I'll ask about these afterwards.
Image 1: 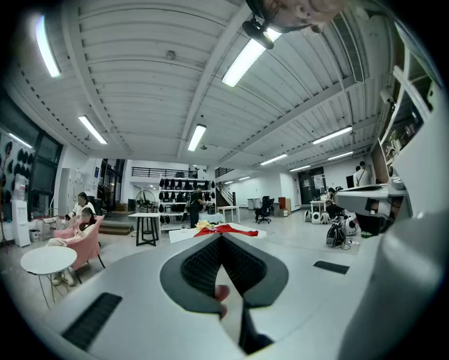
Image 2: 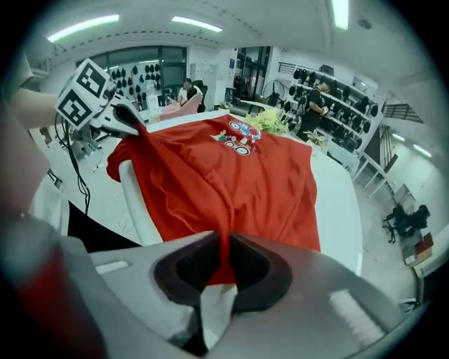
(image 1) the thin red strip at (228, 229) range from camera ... 0.98 m
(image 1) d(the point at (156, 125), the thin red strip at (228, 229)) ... 2.76 m
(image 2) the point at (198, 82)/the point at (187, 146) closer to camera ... the point at (187, 146)
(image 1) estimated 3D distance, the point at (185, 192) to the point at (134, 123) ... 2.57 m
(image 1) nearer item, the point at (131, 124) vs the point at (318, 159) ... the point at (131, 124)
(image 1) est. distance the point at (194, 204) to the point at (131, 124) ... 2.69 m
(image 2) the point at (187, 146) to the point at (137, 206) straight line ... 0.15 m
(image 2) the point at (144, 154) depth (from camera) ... 0.21 m
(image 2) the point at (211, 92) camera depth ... 3.33 m
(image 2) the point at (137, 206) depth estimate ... 0.14 m
